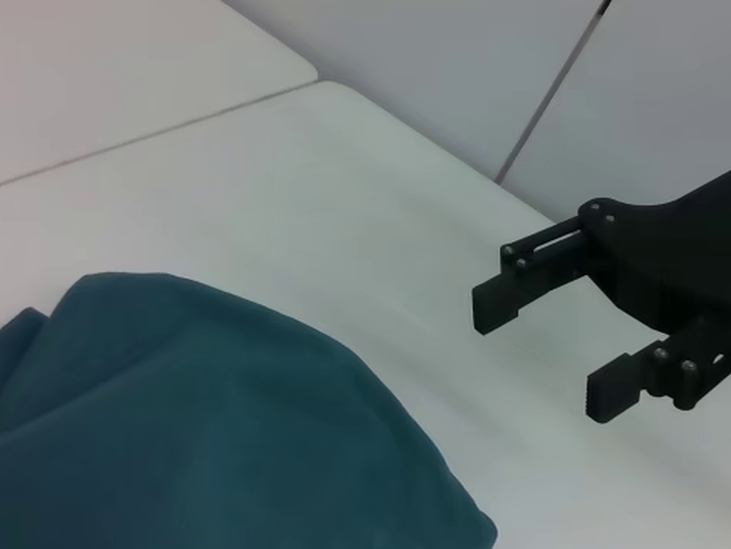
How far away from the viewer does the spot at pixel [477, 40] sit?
791 millimeters
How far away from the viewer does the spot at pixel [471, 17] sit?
786 millimeters
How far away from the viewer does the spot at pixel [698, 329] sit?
335 millimeters
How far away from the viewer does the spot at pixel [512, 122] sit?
803 millimeters
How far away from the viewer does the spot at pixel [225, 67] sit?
758 millimeters
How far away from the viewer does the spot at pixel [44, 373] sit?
410 millimeters
